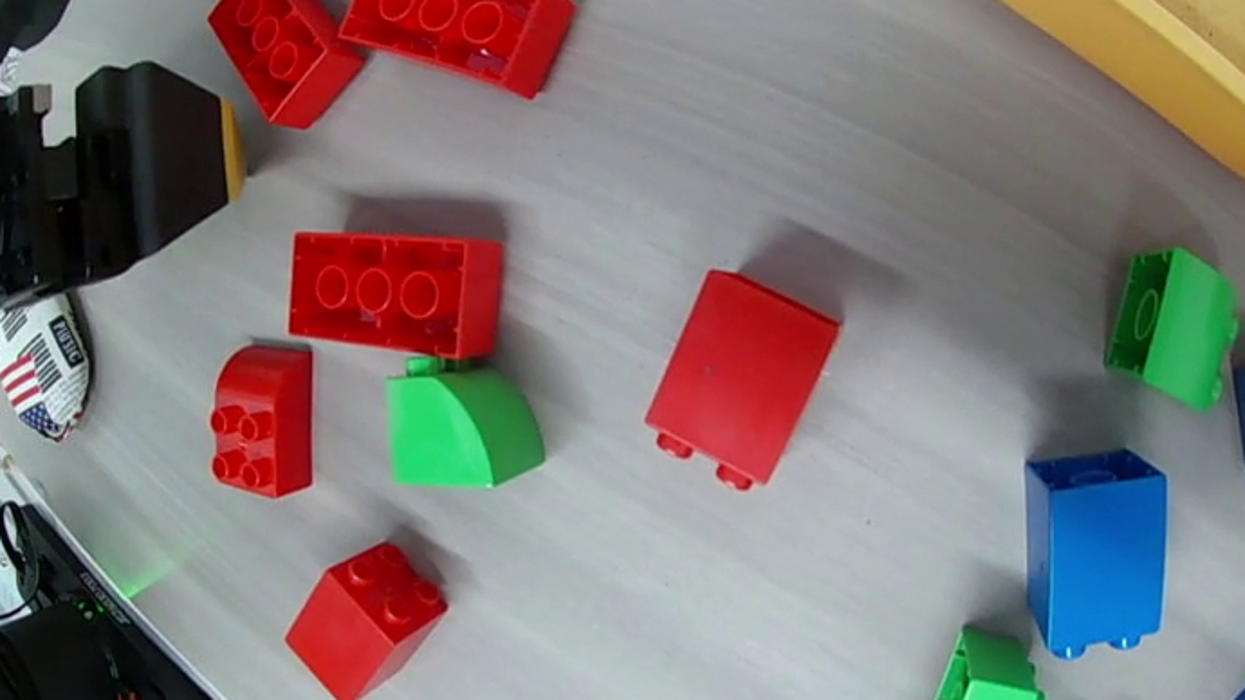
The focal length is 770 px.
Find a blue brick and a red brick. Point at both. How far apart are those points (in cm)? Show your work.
Blue brick: at (1096, 543), depth ≈ 13.7 cm
Red brick: at (742, 368), depth ≈ 16.2 cm
Offset in the image plane ≈ 8.7 cm
Depth offset = 16.2 - 13.7 = 2.5 cm
Total distance = √(offset in the image plane² + depth offset²) = √(8.7² + 2.5²) = 9.1 cm
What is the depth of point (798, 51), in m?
0.17
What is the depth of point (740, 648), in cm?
20.6
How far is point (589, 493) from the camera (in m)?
0.21
